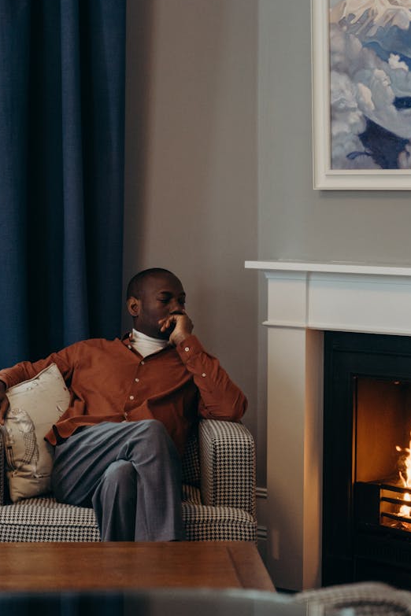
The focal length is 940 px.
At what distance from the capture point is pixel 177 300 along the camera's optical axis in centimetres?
320

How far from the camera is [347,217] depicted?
3.25m

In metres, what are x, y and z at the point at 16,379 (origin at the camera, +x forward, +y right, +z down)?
(3.07, -0.61, 0.23)

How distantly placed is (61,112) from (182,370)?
3.54 feet

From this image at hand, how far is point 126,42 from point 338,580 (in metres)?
2.13

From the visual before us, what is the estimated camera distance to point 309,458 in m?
3.27

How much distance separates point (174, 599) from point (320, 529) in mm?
2285

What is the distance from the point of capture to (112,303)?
359cm

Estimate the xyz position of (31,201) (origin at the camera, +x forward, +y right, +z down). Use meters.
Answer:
(3.54, -0.65, -0.40)

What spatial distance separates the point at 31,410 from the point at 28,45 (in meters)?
1.35

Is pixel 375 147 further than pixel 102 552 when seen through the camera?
Yes

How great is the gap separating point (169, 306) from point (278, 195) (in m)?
0.58

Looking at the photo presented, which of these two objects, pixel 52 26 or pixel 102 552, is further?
pixel 52 26

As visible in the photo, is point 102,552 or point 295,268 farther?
point 295,268

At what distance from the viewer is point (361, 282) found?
3.13 metres

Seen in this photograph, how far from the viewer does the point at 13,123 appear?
11.0 feet

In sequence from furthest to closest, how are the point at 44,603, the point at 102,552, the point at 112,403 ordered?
1. the point at 112,403
2. the point at 102,552
3. the point at 44,603

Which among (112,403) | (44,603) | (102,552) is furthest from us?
(112,403)

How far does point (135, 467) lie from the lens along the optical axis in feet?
8.88

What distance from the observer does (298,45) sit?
3.28 m

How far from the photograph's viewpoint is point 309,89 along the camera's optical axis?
3.28 m

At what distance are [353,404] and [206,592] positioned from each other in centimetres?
216

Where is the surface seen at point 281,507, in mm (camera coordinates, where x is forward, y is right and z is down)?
(3312, 266, 695)
